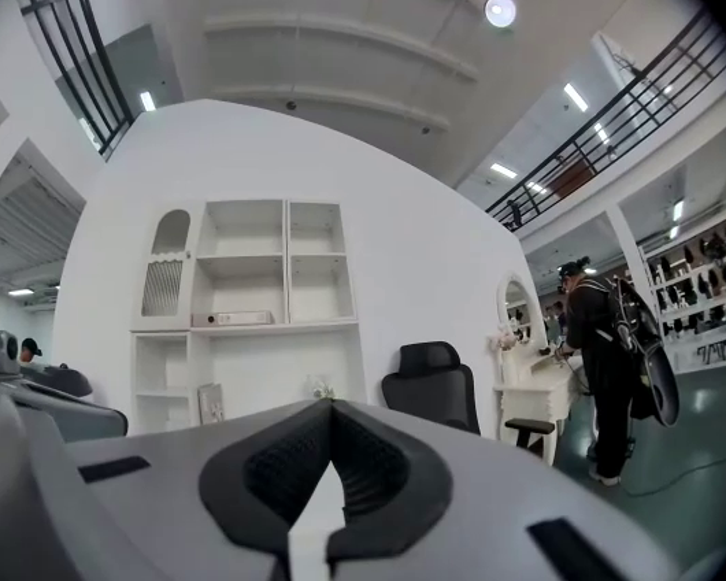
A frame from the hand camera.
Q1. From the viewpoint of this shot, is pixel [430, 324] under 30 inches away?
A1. no

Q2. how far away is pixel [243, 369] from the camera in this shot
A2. 33.7 inches

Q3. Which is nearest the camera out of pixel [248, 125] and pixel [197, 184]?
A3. pixel [197, 184]

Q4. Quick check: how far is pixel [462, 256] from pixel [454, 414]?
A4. 44.2 inches

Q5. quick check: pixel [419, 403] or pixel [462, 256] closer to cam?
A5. pixel [419, 403]

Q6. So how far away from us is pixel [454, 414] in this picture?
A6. 37.7 inches

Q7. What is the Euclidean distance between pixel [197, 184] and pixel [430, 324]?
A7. 68.9 inches

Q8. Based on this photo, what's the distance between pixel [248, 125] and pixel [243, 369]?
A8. 74.4 inches

